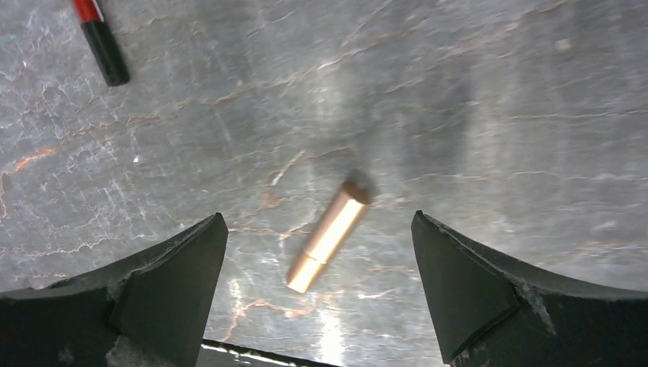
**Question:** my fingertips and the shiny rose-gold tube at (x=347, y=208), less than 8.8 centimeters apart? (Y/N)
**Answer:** Y

